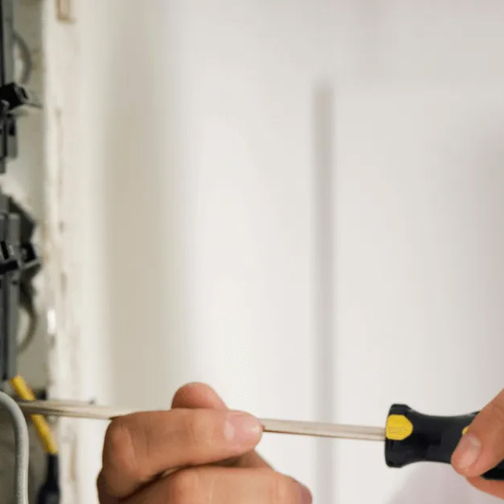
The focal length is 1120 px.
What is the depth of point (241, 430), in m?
0.47
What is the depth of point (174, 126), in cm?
64.9
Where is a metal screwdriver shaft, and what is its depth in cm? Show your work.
Pixel: (265, 422)
Edge pixels: (18, 403), (383, 435)
Size in pixels = sqrt((383 - 18)**2 + (435 - 403)**2) = 366 px
Physical size ~ 14.6 cm
Depth = focal length * physical size / size in pixels = 1120 * 14.6 / 366 = 44.7 cm
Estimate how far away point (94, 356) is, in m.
0.60
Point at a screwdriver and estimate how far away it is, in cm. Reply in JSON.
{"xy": [398, 434], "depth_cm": 45.1}
